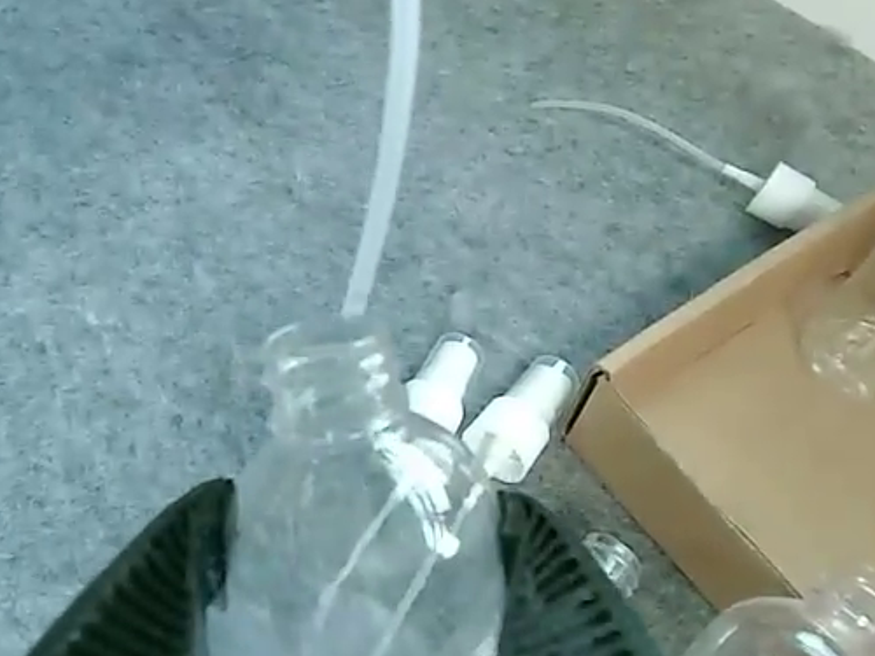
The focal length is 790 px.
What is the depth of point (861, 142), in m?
0.358
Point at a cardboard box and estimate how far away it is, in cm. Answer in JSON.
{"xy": [774, 483], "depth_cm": 25.3}
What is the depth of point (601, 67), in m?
0.373
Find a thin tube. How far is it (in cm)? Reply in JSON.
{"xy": [389, 168], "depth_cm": 31.8}
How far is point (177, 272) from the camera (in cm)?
28.5
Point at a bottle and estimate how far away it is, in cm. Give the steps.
Location: (354, 635)
Opposite edges: (233, 548), (497, 548)
Size in the image = 497 − 233 = 264 px
Actual size ≈ 4.0 cm
Depth = focal length × actual size / size in the image = 790 × 4.0 / 264 = 12.0 cm
